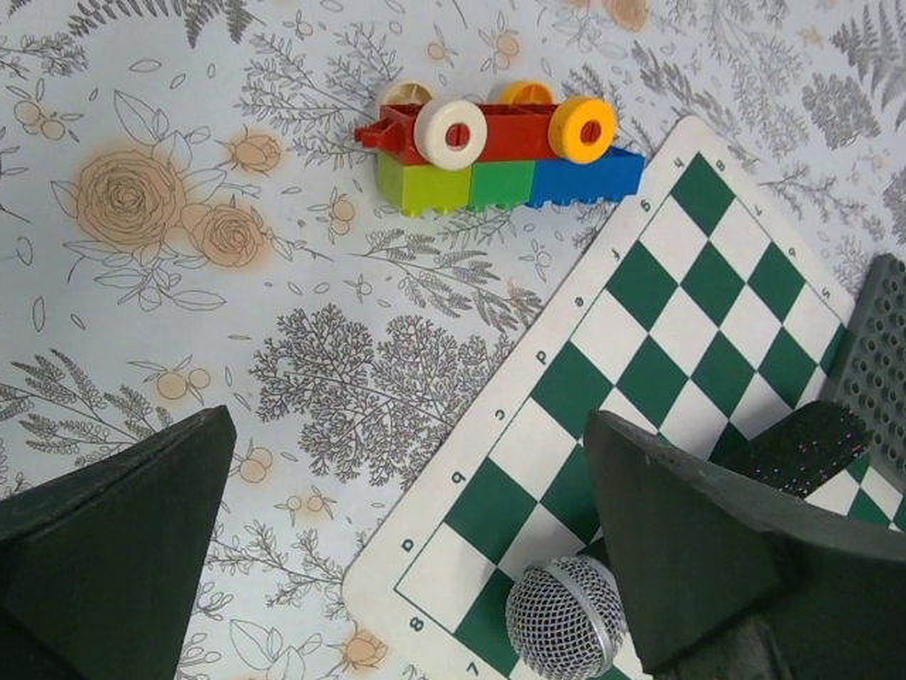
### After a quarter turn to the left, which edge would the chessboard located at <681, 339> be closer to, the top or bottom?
top

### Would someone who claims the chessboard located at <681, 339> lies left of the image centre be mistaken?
yes

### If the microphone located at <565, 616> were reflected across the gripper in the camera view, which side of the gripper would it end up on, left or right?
left

